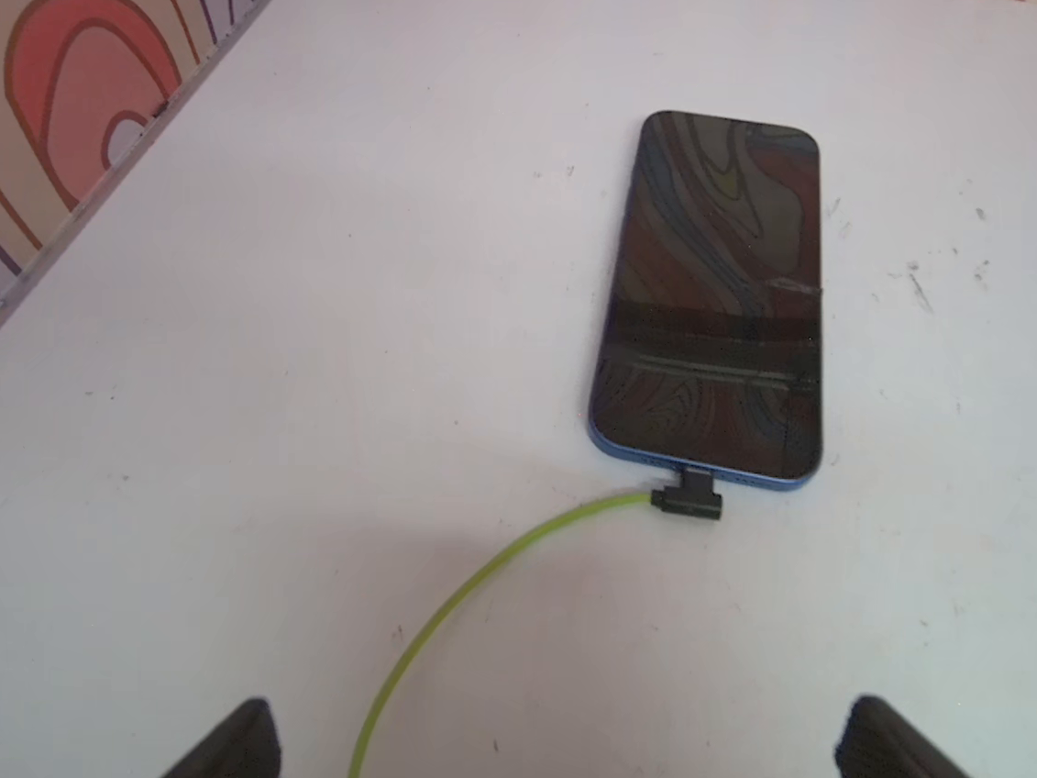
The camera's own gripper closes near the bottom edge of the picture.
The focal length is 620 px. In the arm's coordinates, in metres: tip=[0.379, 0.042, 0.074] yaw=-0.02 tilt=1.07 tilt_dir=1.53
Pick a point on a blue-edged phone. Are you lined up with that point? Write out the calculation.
Blue-edged phone: at (708, 373)
Spot straight below the gripper: (542, 774)
Offset right in the picture ~ 0.051 m
Offset up in the picture ~ 0.102 m
Picture right, in the arm's axes = (cos(yaw), sin(yaw)) = (cos(-0.02), sin(-0.02)) = (1.000, -0.020)
Picture up, in the arm's axes = (-sin(yaw), cos(yaw)) = (0.020, 1.000)
Move = offset right * picture right + offset up * picture up = 0.051 * (1.000, -0.020) + 0.102 * (0.020, 1.000) = (0.053, 0.101) m
Target = tip + move = (0.379, 0.042) + (0.053, 0.101) = (0.432, 0.143) m
Distance to move = sqrt(0.053**2 + 0.101**2) = 0.114 m
Lined up (within 0.02 m)? 0.114 >= 0.02, so no
